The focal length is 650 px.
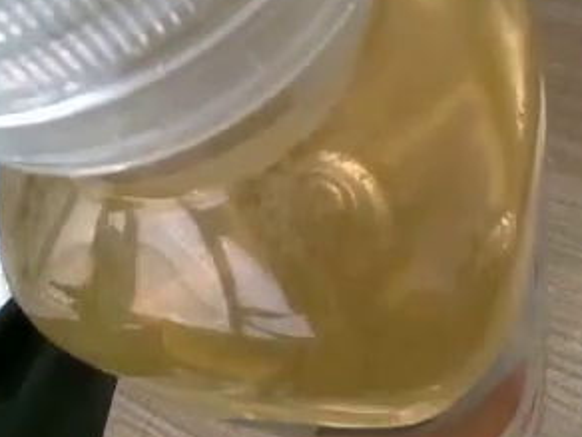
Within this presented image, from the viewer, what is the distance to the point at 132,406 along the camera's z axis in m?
0.220

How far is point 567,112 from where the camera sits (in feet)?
0.711

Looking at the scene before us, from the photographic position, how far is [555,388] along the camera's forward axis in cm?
17.6

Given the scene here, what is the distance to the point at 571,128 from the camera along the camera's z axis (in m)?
0.213

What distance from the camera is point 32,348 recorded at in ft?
0.288

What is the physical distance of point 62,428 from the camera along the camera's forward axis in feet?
0.283

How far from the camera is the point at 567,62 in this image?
227 millimetres
